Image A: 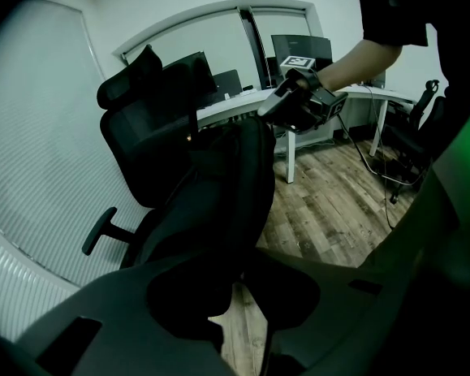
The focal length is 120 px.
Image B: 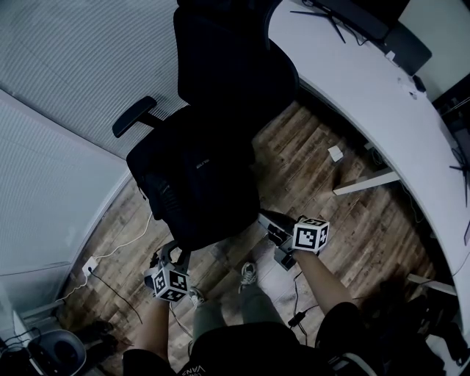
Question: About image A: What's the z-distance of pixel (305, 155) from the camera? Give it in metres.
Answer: about 1.449 m

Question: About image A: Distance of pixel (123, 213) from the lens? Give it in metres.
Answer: about 0.507 m

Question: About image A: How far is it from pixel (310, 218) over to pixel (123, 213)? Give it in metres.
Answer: about 1.238 m

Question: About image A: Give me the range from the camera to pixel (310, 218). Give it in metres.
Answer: about 0.871 m

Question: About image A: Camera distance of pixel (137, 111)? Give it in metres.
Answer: about 0.381 m

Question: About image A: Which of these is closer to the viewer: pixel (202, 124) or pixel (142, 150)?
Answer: pixel (142, 150)

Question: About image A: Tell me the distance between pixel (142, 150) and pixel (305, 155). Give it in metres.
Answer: about 1.671 m

